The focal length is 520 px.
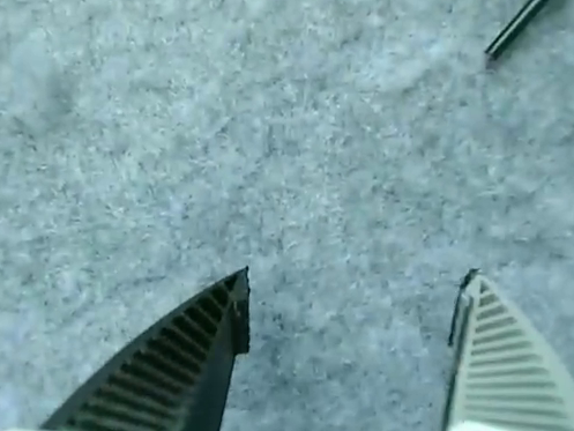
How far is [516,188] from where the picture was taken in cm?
12.3

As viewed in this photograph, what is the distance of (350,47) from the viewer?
123 mm

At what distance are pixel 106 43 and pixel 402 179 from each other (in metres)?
0.081

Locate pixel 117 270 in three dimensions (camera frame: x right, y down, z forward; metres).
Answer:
(-0.045, 0.015, 0.136)

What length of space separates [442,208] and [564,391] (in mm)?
50

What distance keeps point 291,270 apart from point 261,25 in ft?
0.197

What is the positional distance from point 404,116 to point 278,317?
58 mm

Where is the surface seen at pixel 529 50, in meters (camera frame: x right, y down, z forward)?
(0.055, -0.037, 0.119)

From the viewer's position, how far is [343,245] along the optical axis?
0.422 feet

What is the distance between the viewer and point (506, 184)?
0.123 m

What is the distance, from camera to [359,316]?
0.429ft

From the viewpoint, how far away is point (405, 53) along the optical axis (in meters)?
0.122

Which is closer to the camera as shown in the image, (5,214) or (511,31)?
(511,31)

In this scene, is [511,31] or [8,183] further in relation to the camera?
[8,183]

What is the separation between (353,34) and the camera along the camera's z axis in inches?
4.83

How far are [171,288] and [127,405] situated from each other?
0.167 ft

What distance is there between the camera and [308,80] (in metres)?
0.125

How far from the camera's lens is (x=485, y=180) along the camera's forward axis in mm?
124

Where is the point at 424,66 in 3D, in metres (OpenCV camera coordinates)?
(0.032, -0.035, 0.122)

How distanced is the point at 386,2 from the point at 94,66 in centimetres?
7.3
